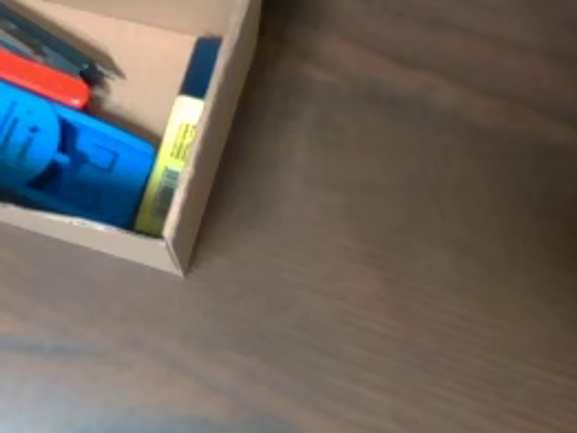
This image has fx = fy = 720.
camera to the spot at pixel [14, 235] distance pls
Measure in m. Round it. 0.37 m
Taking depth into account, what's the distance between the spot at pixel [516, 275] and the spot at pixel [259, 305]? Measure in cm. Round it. 13 cm
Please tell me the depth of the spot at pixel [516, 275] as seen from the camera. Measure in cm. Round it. 39 cm
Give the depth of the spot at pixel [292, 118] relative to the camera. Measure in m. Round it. 0.40 m
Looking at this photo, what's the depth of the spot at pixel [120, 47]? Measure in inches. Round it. 16 in
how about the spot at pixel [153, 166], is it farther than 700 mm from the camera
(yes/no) no
